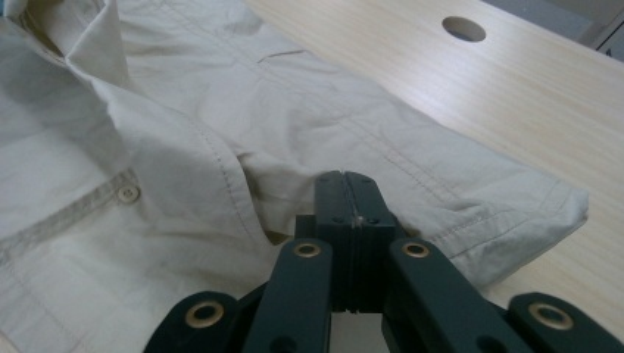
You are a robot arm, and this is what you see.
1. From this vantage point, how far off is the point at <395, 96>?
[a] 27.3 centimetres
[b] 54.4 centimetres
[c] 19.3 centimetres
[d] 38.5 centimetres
[a]
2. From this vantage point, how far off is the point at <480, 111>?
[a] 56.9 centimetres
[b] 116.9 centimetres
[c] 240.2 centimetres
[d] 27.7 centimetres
[d]
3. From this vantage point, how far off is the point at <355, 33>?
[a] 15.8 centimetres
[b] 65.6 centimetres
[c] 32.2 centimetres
[c]
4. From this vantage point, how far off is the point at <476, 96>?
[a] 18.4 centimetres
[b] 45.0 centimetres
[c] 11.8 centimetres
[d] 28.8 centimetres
[d]
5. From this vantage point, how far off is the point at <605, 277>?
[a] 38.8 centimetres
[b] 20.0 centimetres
[b]
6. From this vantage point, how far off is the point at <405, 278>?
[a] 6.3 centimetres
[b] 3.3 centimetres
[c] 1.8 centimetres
[a]
